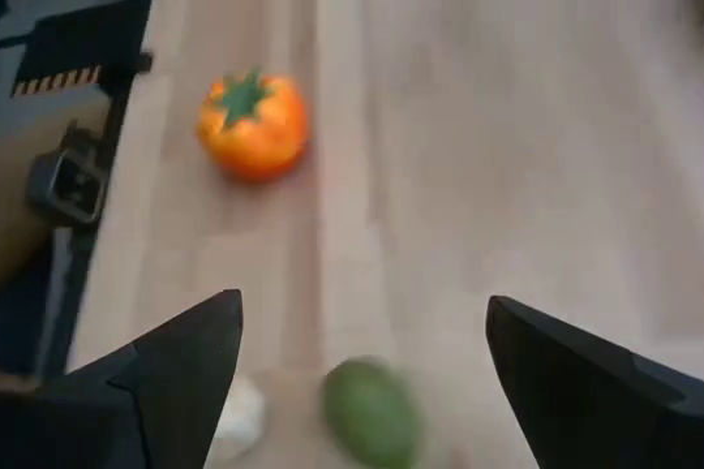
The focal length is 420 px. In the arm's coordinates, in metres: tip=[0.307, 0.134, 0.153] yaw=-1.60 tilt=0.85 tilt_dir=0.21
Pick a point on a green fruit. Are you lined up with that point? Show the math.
Green fruit: pixel (372, 414)
Spot straight below the gripper: (418, 384)
Gap right in the image ≈ -0.020 m
Gap up in the image ≈ -0.019 m
Image right, in the arm's axes = (cos(yaw), sin(yaw)) = (cos(-1.60), sin(-1.60)) = (-0.029, -1.000)
Image up, in the arm's axes = (-sin(yaw), cos(yaw)) = (1.000, -0.029)
Move = gap right × image right + gap up × image up = -0.020 × (-0.029, -1.000) + (-0.019) × (1.000, -0.029) = (-0.018, 0.021) m
Goal = tip + move = (0.307, 0.134) + (-0.018, 0.021) = (0.289, 0.155) m
Distance to move = √((-0.018)² + 0.021²) = 0.028 m
Lined up (within 0.02 m)? 0.028 ≥ 0.02, so no
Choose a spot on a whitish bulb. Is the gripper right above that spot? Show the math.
Whitish bulb: pixel (241, 422)
Spot straight below the gripper: (418, 384)
Gap right in the image ≈ -0.094 m
Gap up in the image ≈ -0.021 m
Image right, in the arm's axes = (cos(yaw), sin(yaw)) = (cos(-1.60), sin(-1.60)) = (-0.029, -1.000)
Image up, in the arm's axes = (-sin(yaw), cos(yaw)) = (1.000, -0.029)
Move = gap right × image right + gap up × image up = -0.094 × (-0.029, -1.000) + (-0.021) × (1.000, -0.029) = (-0.018, 0.095) m
Goal = tip + move = (0.307, 0.134) + (-0.018, 0.095) = (0.289, 0.229) m
Distance to move = √((-0.018)² + 0.095²) = 0.097 m
Lined up (within 0.02 m)? 0.097 ≥ 0.02, so no
